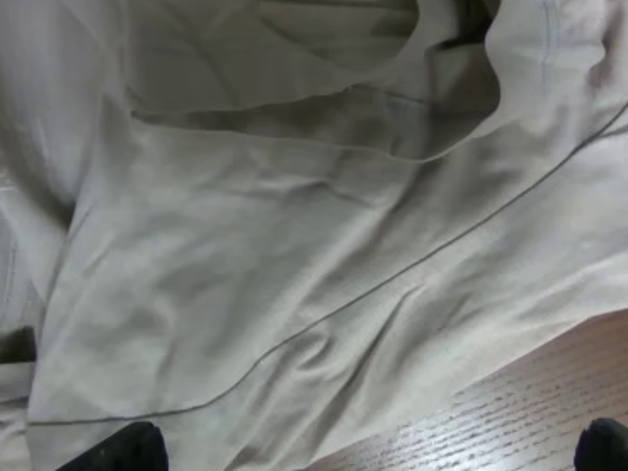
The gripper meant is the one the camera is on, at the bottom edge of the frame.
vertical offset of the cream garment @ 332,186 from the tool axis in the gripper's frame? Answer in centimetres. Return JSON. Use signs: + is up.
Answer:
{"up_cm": 0.9}
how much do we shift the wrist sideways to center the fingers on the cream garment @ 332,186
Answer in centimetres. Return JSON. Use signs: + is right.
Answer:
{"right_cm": -1.3}
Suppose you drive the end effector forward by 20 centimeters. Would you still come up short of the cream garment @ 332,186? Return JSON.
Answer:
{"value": false}
